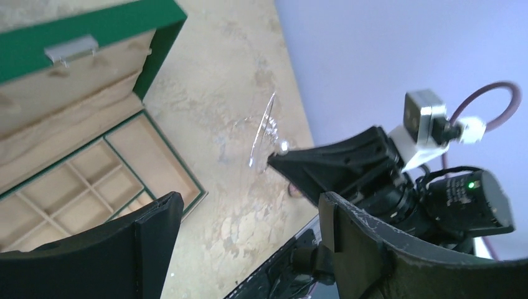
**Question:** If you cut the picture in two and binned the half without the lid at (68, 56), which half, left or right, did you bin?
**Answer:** Right.

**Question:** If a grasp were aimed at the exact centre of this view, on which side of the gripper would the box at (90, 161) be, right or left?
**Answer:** Left.

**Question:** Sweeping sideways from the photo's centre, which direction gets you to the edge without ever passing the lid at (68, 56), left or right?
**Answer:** Right.

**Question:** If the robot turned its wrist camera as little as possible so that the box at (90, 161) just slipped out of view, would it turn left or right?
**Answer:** Right.

